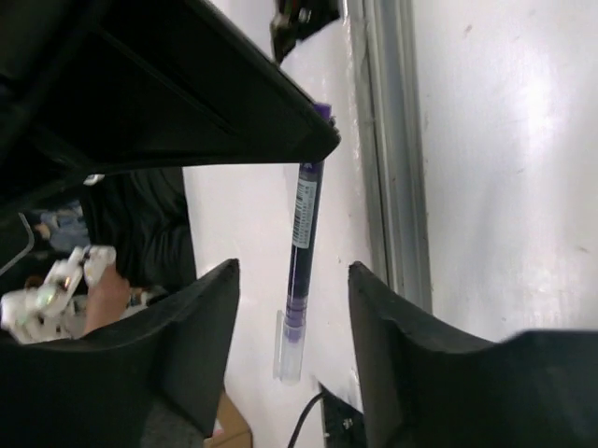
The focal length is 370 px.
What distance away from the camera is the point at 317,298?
448 millimetres

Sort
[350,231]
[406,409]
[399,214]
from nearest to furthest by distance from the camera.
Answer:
[406,409] → [399,214] → [350,231]

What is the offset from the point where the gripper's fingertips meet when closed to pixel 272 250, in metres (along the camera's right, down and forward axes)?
(-0.045, 0.023, 0.383)

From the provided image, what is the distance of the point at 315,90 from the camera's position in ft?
1.28

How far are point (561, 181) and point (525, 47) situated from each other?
0.09 meters

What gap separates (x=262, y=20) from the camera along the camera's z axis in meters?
0.47

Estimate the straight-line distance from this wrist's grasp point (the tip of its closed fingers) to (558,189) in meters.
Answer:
0.18

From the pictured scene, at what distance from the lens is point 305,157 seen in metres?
0.13

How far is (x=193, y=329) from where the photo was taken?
8.9 centimetres

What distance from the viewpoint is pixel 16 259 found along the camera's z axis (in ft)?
2.97

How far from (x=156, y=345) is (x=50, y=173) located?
0.08 metres

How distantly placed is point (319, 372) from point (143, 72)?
43.8 cm

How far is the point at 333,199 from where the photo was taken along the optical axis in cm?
39.2

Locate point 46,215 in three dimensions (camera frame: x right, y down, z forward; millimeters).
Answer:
(-672, -16, 934)

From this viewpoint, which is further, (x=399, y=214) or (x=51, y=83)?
(x=399, y=214)

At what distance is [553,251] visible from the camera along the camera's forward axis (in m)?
0.23

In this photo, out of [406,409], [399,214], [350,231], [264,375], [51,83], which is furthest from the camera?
[264,375]

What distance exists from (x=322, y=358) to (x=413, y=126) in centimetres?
30.1

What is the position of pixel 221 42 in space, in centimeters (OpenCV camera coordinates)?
(-2.5, -5.3, 10.8)

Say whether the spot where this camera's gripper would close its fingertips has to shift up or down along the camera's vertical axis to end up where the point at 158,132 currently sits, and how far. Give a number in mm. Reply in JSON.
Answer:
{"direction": "up", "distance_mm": 48}

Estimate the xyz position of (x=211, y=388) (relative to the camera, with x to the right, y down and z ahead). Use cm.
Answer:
(-2.8, 4.9, 10.6)

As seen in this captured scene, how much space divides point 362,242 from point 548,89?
199mm

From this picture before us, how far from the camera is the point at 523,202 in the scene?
0.24 metres

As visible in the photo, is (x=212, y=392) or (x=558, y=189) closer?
(x=212, y=392)

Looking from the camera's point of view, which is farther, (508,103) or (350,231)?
(350,231)

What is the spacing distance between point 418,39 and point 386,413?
0.938 feet

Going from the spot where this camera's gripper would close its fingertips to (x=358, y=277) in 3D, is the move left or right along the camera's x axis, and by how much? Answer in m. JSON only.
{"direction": "right", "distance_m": 0.023}
